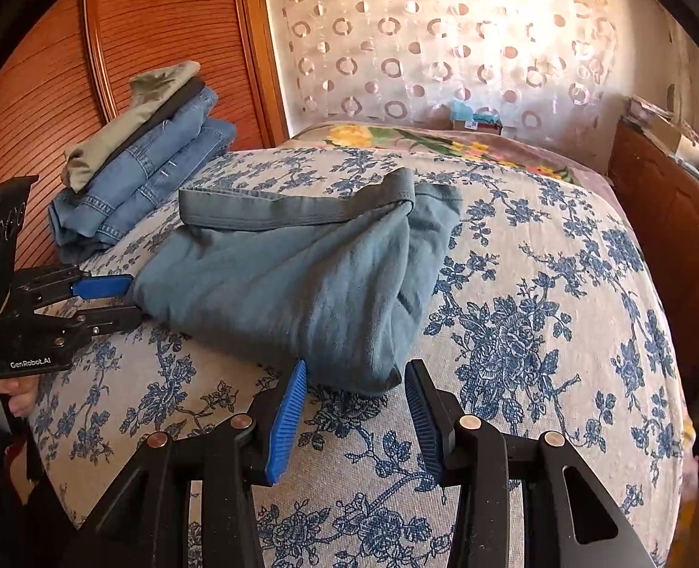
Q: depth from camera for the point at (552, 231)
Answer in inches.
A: About 8.1 inches.
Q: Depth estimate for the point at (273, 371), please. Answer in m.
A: It's roughly 0.148 metres from the lens.
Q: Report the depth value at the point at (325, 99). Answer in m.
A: The depth is 1.898 metres.
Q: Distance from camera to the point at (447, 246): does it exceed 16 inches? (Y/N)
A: N
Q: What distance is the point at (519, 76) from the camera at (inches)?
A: It's 49.9 inches away.
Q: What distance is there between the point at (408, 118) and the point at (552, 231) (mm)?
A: Best guess: 1948 millimetres.
